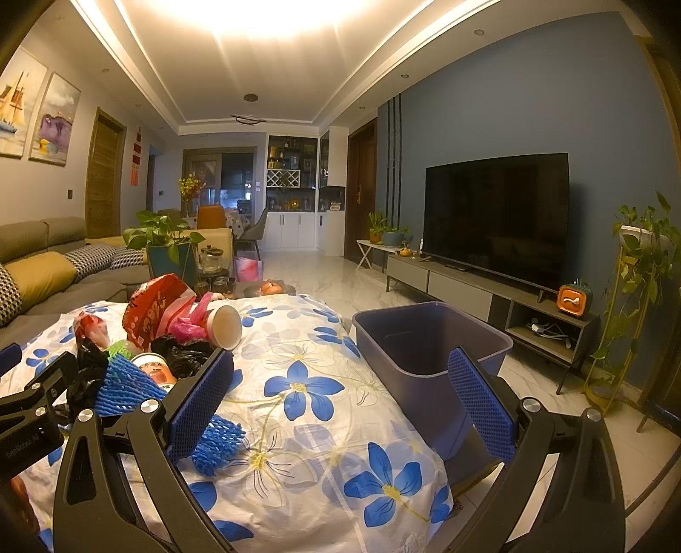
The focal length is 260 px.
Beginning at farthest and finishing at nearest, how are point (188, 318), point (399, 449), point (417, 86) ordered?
point (417, 86)
point (188, 318)
point (399, 449)

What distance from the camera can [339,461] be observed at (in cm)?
21.8

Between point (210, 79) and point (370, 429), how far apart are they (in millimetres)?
3861

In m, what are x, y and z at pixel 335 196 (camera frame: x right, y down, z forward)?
(-0.115, -1.536, 4.689)

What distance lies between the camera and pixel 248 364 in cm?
34.5

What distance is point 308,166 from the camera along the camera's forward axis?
188.73 inches

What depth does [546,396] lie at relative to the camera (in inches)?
34.90

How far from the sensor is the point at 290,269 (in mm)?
3561

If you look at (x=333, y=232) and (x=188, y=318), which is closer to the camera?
(x=188, y=318)

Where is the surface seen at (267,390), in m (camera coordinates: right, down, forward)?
(-0.092, 0.139, 0.299)

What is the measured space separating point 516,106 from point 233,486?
7.359 ft

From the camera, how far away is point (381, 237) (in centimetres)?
281.7

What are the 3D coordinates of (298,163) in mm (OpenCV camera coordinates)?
(-842, -2252, 4735)

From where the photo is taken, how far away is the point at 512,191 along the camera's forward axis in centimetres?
136.8

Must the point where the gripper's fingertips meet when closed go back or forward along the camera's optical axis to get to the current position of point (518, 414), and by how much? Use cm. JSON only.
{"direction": "back", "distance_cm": 6.8}

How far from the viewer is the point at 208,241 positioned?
2.094m

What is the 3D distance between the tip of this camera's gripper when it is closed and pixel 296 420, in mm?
180

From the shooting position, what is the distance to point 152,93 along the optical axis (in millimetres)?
2115

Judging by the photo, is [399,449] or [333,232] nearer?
[399,449]

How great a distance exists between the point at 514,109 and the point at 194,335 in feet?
7.139

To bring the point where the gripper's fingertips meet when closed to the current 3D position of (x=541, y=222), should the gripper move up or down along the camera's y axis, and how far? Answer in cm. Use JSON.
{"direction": "up", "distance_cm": 37.1}

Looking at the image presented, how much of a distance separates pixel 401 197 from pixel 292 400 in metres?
2.930

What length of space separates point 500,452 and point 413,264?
2.135 metres

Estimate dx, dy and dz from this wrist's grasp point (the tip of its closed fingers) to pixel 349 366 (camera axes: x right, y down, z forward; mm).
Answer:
(11, 96, 259)

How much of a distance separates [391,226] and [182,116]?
4.007 metres

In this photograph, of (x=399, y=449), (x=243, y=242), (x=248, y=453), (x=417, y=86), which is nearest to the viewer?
(x=248, y=453)

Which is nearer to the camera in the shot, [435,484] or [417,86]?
[435,484]
